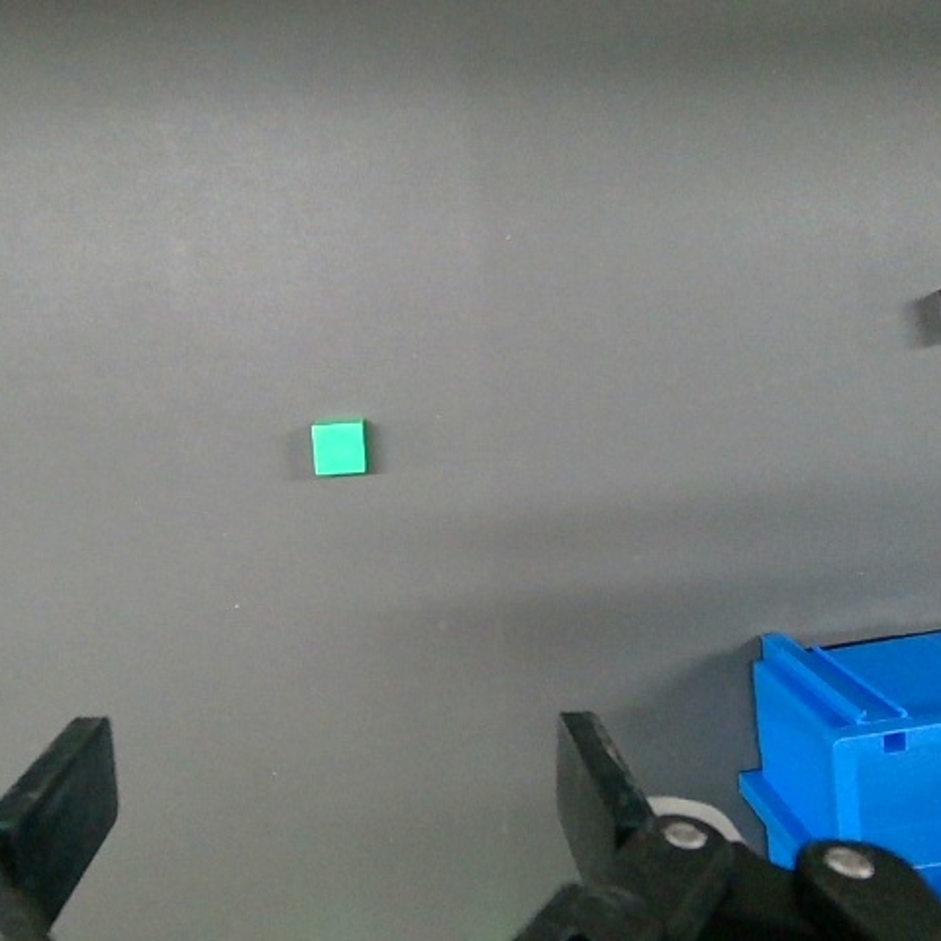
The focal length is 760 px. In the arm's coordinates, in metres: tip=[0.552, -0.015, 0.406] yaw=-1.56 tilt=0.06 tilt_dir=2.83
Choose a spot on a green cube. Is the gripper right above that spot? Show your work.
Green cube: pixel (338, 442)
Spot straight below the gripper: (384, 481)
Offset right in the image ~ -0.030 m
Offset up in the image ~ 0.034 m
Image right, in the arm's axes = (cos(yaw), sin(yaw)) = (cos(-1.56), sin(-1.56)) = (0.011, -1.000)
Image up, in the arm's axes = (-sin(yaw), cos(yaw)) = (1.000, 0.011)
Move = offset right * image right + offset up * image up = -0.030 * (0.011, -1.000) + 0.034 * (1.000, 0.011) = (0.034, 0.030) m
Target = tip + move = (0.552, -0.015) + (0.034, 0.030) = (0.586, 0.015) m
Distance to move = sqrt(0.034**2 + 0.030**2) = 0.045 m
Lined up (within 0.02 m)? 0.045 >= 0.02, so no
